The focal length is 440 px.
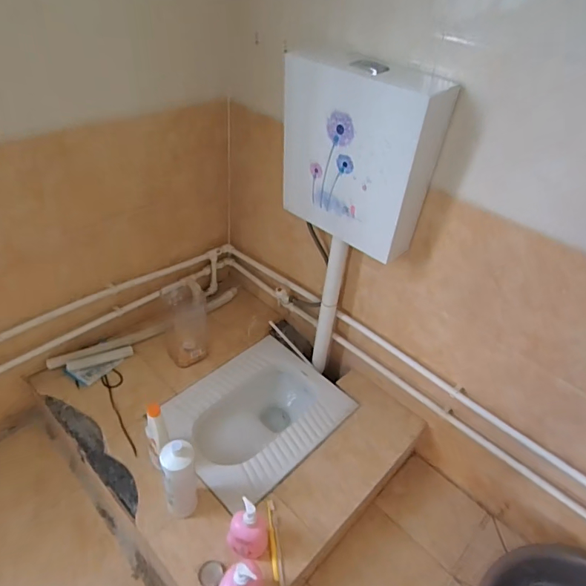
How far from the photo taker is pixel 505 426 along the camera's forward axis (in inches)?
46.20

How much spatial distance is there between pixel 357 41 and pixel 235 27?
1.349 feet

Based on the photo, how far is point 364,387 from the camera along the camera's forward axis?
1507mm

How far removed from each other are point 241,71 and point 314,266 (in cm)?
63.9

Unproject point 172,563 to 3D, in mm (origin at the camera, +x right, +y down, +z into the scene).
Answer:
(-282, 633, 1021)

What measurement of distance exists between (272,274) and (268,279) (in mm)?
30

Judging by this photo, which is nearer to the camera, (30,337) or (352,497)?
(352,497)

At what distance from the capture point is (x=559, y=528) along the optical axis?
122.8 centimetres

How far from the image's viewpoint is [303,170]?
114.7 centimetres

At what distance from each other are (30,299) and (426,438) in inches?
51.11

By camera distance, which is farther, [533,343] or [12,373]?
[12,373]

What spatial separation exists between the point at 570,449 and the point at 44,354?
1497 mm

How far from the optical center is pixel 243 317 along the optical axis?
1.679 meters

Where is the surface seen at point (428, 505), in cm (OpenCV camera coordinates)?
(43.1, 67.7, 138.9)

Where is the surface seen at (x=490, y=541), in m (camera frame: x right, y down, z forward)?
(0.594, 0.748, 1.312)

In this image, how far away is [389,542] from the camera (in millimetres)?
1286

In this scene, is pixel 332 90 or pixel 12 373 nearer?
pixel 332 90

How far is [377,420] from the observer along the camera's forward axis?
138.6 centimetres

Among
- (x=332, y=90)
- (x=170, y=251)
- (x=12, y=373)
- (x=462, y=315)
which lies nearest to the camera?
(x=332, y=90)

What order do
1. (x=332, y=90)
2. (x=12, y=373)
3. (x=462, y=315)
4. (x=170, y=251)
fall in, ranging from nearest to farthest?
(x=332, y=90), (x=462, y=315), (x=12, y=373), (x=170, y=251)

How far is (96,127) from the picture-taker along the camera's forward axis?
115.1 centimetres

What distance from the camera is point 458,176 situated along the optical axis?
1.022 metres

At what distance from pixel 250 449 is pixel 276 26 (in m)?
1.294
